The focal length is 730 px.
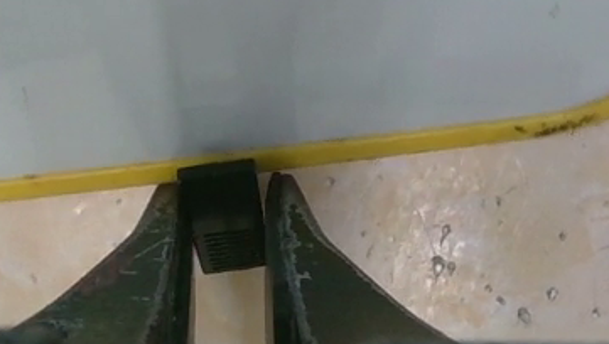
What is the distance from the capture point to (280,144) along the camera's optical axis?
0.485 ft

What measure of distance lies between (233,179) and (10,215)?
2.02 inches

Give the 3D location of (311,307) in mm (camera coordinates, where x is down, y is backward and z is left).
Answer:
(15, -86, -1)

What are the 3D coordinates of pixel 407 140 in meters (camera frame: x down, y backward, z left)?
(-0.007, -0.154, -0.021)

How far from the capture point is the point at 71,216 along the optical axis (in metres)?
0.15

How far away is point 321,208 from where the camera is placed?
6.18 inches

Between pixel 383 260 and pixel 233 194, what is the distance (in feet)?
0.13

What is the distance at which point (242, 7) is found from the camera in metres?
0.12

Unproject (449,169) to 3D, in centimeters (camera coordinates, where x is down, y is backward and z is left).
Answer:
(-0.1, -15.8, -3.0)

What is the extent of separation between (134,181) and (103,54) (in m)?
0.04

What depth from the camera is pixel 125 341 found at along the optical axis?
0.07 metres

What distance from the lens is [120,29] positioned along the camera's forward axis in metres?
0.12

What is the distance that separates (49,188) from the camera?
5.96 inches

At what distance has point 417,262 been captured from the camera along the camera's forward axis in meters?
0.16

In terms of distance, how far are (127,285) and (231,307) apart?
6.9 cm

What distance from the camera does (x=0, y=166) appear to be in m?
0.15

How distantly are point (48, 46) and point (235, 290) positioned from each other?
66mm
